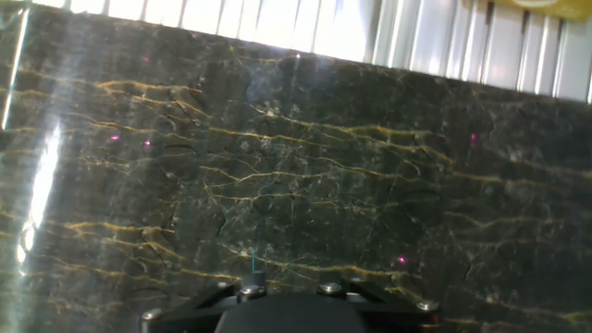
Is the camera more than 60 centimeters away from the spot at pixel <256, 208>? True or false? False
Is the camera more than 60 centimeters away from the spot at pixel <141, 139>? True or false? False
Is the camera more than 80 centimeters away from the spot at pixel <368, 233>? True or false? False
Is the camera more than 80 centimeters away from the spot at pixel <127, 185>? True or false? False
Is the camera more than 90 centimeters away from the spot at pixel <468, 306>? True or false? False
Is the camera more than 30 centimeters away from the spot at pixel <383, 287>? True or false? True
